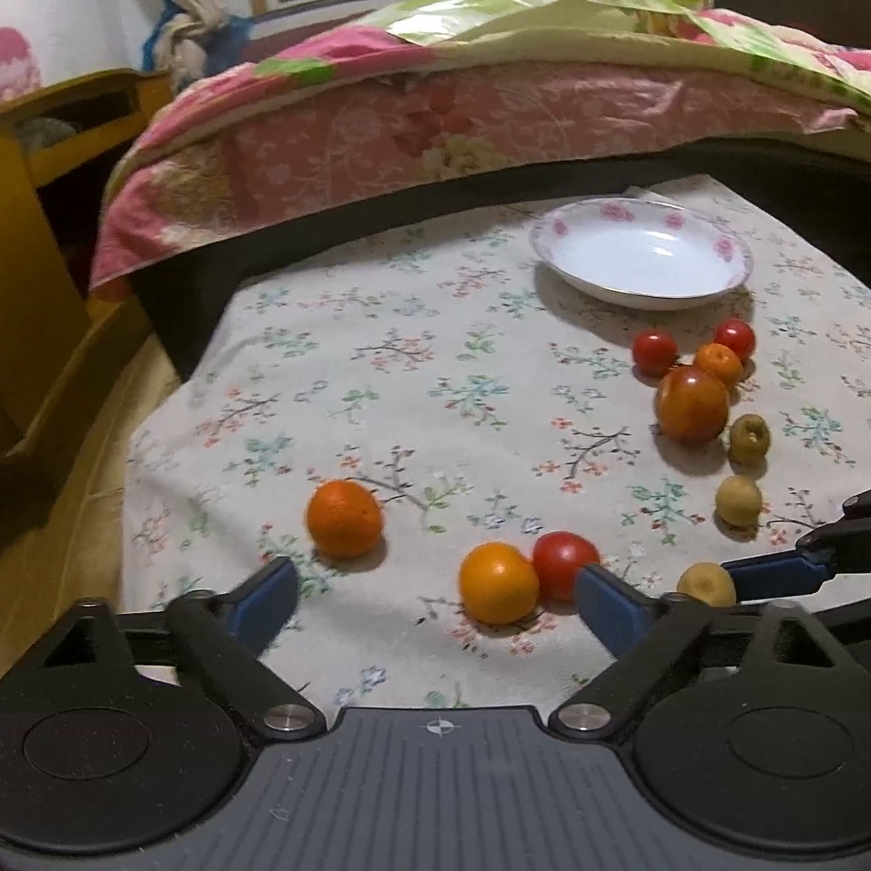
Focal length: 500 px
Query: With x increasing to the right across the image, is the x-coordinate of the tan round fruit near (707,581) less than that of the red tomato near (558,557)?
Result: no
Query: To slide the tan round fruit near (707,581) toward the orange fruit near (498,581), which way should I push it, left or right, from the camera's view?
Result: left
